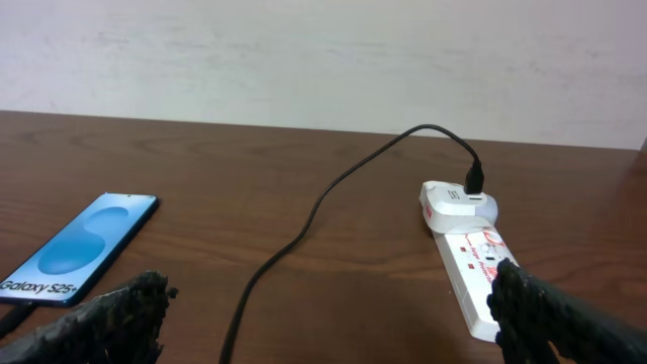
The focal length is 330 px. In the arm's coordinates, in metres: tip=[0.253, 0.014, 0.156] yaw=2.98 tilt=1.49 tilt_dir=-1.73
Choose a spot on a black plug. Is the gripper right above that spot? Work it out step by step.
Black plug: at (475, 177)
Spot straight below the gripper: below the image
Gap right in the image: about 0.167 m
Gap up in the image: about 0.245 m
Image right, in the arm's axes = (cos(yaw), sin(yaw)) = (cos(2.98), sin(2.98)) = (-0.987, 0.161)
Image up, in the arm's axes = (-sin(yaw), cos(yaw)) = (-0.161, -0.987)
Move = gap right * image right + gap up * image up = 0.167 * (-0.987, 0.161) + 0.245 * (-0.161, -0.987) = (-0.204, -0.215) m
Goal = tip + move = (0.253, 0.014) + (-0.204, -0.215) = (0.049, -0.201) m
Length of the move = sqrt((-0.204)^2 + (-0.215)^2) = 0.296 m
Lined up (within 0.02 m)? 0.296 >= 0.02, so no
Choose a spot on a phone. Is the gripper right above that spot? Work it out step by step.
Phone: at (55, 278)
Spot straight below the gripper: below the image
Gap right in the image: about -0.233 m
Gap up in the image: about 0.140 m
Image right, in the arm's axes = (cos(yaw), sin(yaw)) = (cos(2.98), sin(2.98)) = (-0.987, 0.161)
Image up, in the arm's axes = (-sin(yaw), cos(yaw)) = (-0.161, -0.987)
Move = gap right * image right + gap up * image up = -0.233 * (-0.987, 0.161) + 0.140 * (-0.161, -0.987) = (0.207, -0.176) m
Goal = tip + move = (0.253, 0.014) + (0.207, -0.176) = (0.460, -0.162) m
Length of the move = sqrt(0.207^2 + (-0.176)^2) = 0.272 m
Lined up (within 0.02 m)? 0.272 >= 0.02, so no
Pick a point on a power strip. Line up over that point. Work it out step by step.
Power strip: at (459, 213)
Spot straight below the gripper: below the image
Gap right in the image: about 0.144 m
Gap up in the image: about 0.213 m
Image right, in the arm's axes = (cos(yaw), sin(yaw)) = (cos(2.98), sin(2.98)) = (-0.987, 0.161)
Image up, in the arm's axes = (-sin(yaw), cos(yaw)) = (-0.161, -0.987)
Move = gap right * image right + gap up * image up = 0.144 * (-0.987, 0.161) + 0.213 * (-0.161, -0.987) = (-0.176, -0.187) m
Goal = tip + move = (0.253, 0.014) + (-0.176, -0.187) = (0.077, -0.173) m
Length of the move = sqrt((-0.176)^2 + (-0.187)^2) = 0.257 m
Lined up before the move (within 0.02 m)? 0.257 >= 0.02, so no
